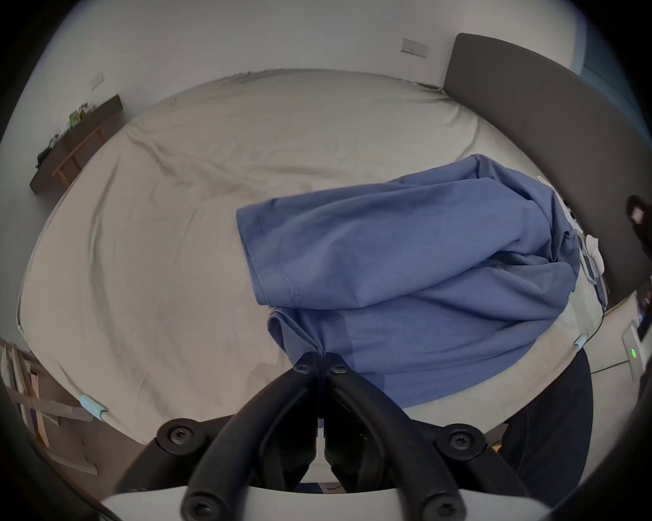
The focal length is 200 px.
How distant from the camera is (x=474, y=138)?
15.80 inches

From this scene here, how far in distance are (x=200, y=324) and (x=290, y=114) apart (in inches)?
16.43

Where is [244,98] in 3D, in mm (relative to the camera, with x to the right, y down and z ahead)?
(-246, -498, 450)

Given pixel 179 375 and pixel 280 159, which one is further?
pixel 280 159

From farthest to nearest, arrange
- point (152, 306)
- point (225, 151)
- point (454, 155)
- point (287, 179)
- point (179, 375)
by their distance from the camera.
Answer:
1. point (454, 155)
2. point (225, 151)
3. point (287, 179)
4. point (152, 306)
5. point (179, 375)

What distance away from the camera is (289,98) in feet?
1.392

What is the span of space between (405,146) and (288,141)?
20.0 cm

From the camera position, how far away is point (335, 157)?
0.849 ft

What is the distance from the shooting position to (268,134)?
295 mm

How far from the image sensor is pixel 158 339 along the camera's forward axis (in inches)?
5.07

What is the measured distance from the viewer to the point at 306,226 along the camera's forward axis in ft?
0.496

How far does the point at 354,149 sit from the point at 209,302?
0.278 meters

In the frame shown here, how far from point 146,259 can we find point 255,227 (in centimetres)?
14.0

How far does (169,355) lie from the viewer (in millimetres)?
126

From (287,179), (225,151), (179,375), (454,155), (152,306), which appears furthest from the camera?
(454,155)

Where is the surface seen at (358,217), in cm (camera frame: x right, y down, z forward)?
(2.6, -3.4, 15.4)

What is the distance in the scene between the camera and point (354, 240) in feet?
0.473

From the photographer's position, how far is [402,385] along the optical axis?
126 millimetres

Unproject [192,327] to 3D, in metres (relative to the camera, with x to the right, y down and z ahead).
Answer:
(-0.113, 0.056, 0.139)

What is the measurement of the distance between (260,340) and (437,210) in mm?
180

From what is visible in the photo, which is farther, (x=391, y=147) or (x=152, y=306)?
(x=391, y=147)
